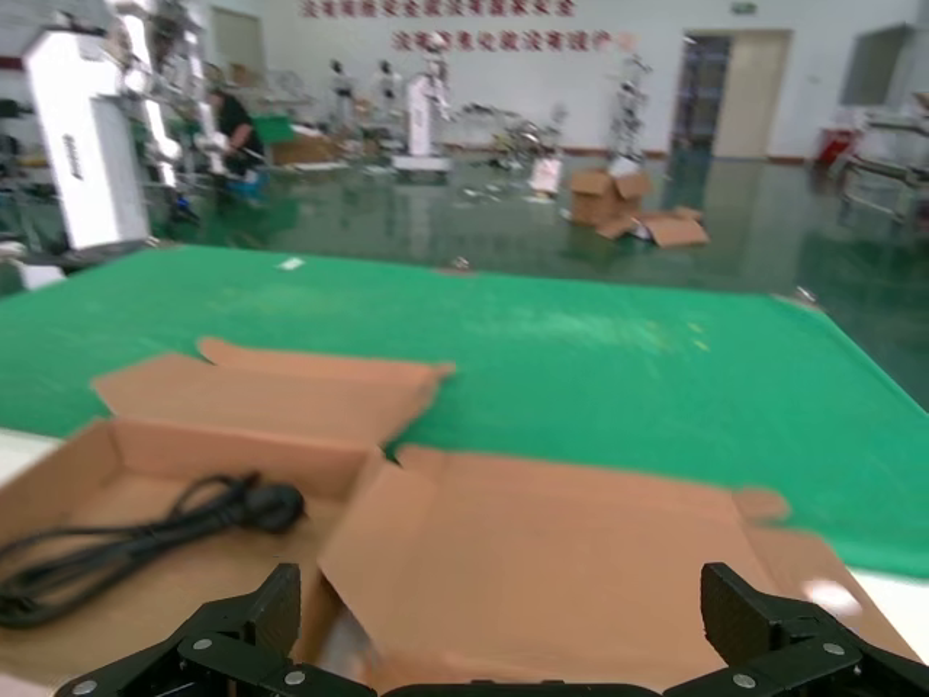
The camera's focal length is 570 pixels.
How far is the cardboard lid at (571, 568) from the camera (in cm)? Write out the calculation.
True size ≈ 31.9 cm
Edge pixels: (320, 567), (845, 570)
Apparent size = sqrt((845 - 320)^2 + (570 - 567)^2) = 525 px
Distance = focal length * true size / apparent size = 570 * 31.9 / 525 = 34.6 cm
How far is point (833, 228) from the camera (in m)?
3.815
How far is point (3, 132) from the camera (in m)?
4.909
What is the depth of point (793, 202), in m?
4.434
